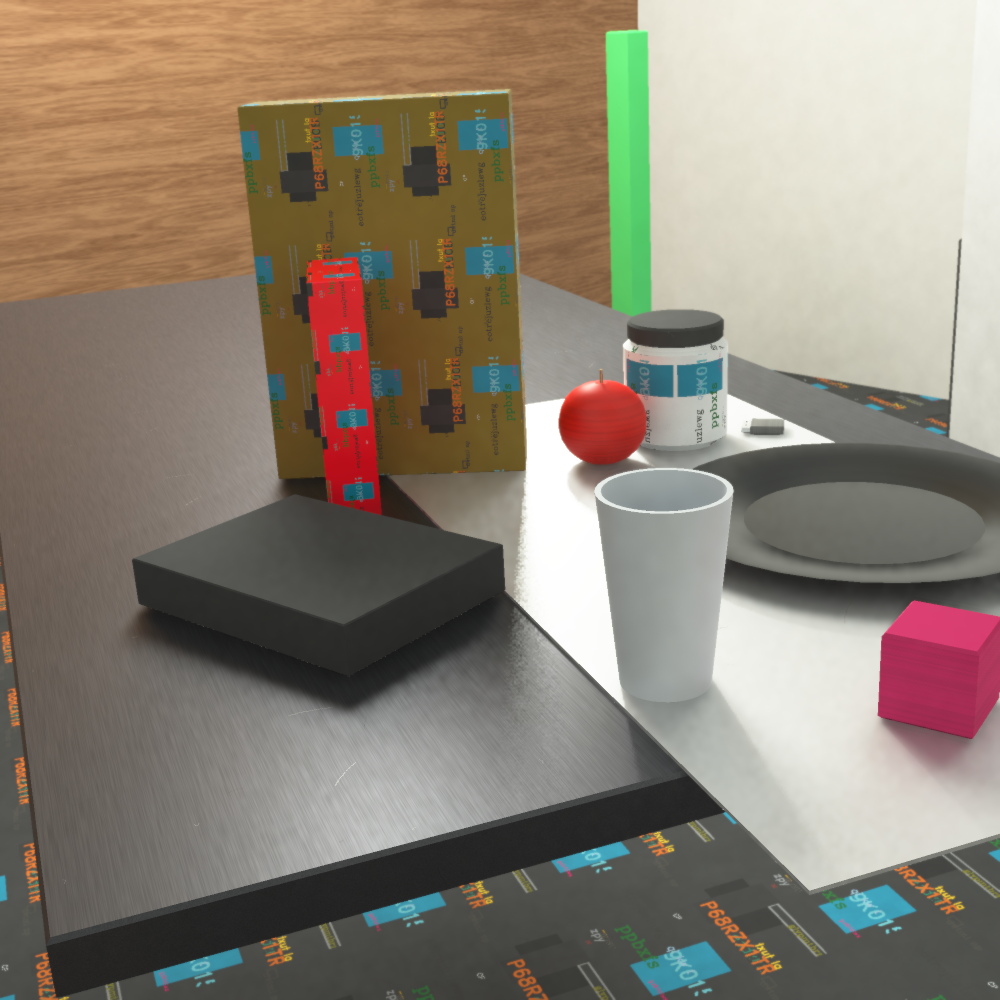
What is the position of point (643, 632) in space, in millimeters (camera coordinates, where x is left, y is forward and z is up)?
(-69, 651, -64)

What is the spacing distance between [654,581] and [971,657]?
14.5 centimetres

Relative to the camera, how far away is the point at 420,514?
943 mm

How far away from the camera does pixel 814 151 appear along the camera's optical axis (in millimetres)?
4263

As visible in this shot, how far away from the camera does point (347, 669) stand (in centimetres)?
70.5

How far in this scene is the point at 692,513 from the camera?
0.622 m

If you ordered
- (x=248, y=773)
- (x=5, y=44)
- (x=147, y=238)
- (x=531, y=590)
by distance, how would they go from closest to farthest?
(x=248, y=773) → (x=531, y=590) → (x=5, y=44) → (x=147, y=238)

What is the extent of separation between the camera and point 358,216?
95.6 centimetres

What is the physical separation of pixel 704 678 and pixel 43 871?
0.317m

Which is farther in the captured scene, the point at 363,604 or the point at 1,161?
the point at 1,161

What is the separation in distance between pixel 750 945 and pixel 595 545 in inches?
43.70

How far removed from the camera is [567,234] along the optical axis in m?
4.602

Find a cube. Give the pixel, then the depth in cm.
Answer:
[940,668], 61.2 cm

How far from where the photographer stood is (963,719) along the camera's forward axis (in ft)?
2.014

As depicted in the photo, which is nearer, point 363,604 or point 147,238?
point 363,604

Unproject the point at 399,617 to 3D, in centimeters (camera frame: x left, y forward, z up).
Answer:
(5.4, 73.0, -6.4)

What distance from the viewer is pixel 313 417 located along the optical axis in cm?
100.8

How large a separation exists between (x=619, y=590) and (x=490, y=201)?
397mm
